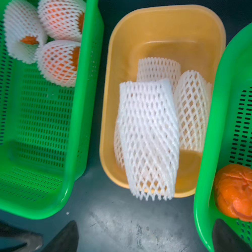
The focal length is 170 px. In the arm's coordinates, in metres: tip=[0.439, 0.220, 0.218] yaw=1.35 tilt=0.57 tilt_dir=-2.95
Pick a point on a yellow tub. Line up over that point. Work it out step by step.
Yellow tub: pixel (161, 20)
Going straight down, the gripper lands at: (166, 185)
Error right in the image ≈ -0.011 m
Error up in the image ≈ 0.227 m
Image right, in the arm's axes = (cos(yaw), sin(yaw)) = (cos(1.35), sin(1.35)) = (0.219, 0.976)
Image up, in the arm's axes = (-sin(yaw), cos(yaw)) = (-0.976, 0.219)
Move = error right · image right + error up · image up = -0.011 · (0.219, 0.976) + 0.227 · (-0.976, 0.219) = (-0.224, 0.039) m
Goal = tip + move = (0.439, 0.220) + (-0.224, 0.039) = (0.215, 0.259) m
Length of the move = √((-0.224)² + 0.039²) = 0.227 m
Lined up before the move (within 0.02 m)? 0.227 ≥ 0.02, so no
